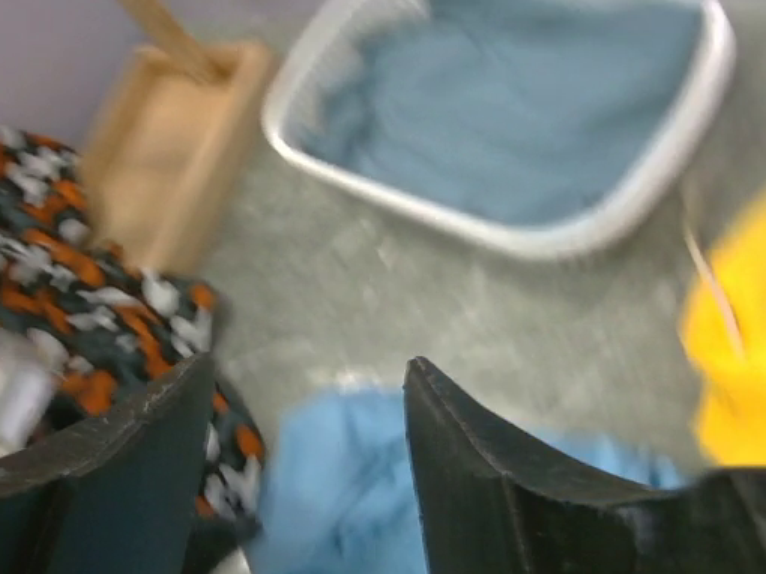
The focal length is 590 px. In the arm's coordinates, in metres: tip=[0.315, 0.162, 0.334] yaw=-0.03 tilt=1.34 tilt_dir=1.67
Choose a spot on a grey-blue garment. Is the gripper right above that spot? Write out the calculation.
Grey-blue garment: pixel (506, 108)
Where the gripper would land: (543, 497)
Offset right in the image ≈ 0.021 m, ignoring height (the point only appears left of the landing spot because of the viewpoint)
Offset up in the image ≈ 0.310 m
Image right, in the arm's axes = (cos(yaw), sin(yaw)) = (cos(-0.03), sin(-0.03)) = (1.000, -0.030)
Image up, in the arm's axes = (-sin(yaw), cos(yaw)) = (0.030, 1.000)
Move = offset right × image right + offset up × image up = 0.021 × (1.000, -0.030) + 0.310 × (0.030, 1.000) = (0.030, 0.309) m
Goal = tip + move = (0.315, 0.162) + (0.030, 0.309) = (0.345, 0.471) m
Distance to move = √(0.030² + 0.309²) = 0.310 m
Lined up (within 0.02 m)? 0.310 ≥ 0.02, so no
